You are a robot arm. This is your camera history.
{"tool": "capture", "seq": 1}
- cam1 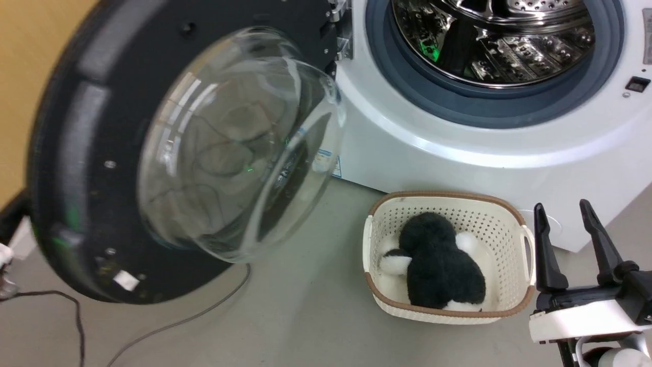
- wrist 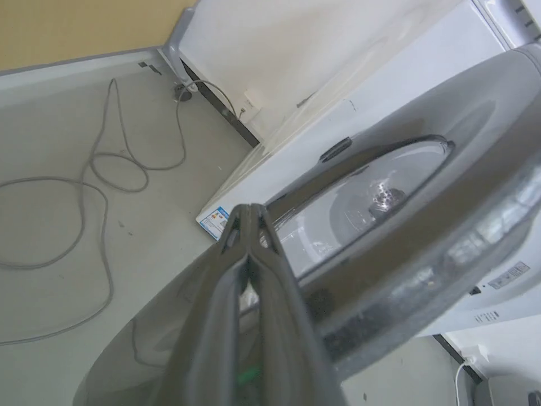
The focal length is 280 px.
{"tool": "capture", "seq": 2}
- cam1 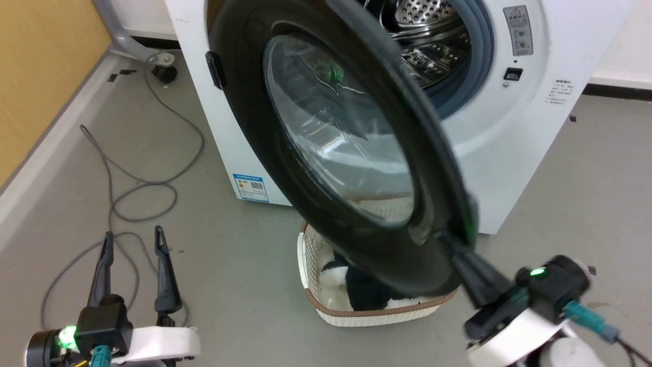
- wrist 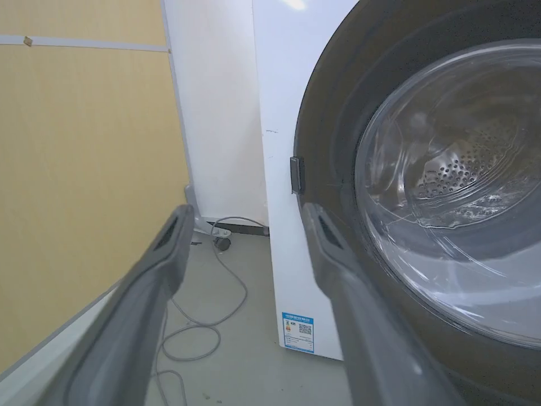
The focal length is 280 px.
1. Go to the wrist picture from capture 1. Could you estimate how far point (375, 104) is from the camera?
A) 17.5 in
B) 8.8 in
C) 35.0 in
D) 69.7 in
A
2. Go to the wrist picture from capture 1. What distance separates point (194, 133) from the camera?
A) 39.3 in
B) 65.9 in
A
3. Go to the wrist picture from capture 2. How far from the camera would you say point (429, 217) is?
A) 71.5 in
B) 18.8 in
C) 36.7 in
B
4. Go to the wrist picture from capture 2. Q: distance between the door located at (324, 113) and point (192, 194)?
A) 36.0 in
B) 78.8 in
A
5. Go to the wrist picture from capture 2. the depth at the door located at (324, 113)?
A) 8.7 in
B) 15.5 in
B
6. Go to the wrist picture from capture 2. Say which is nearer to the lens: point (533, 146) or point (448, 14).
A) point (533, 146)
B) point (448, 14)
B
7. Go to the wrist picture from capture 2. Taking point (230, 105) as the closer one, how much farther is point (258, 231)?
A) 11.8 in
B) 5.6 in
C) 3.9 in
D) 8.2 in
D
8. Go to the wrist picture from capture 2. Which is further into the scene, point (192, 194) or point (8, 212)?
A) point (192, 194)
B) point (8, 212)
A
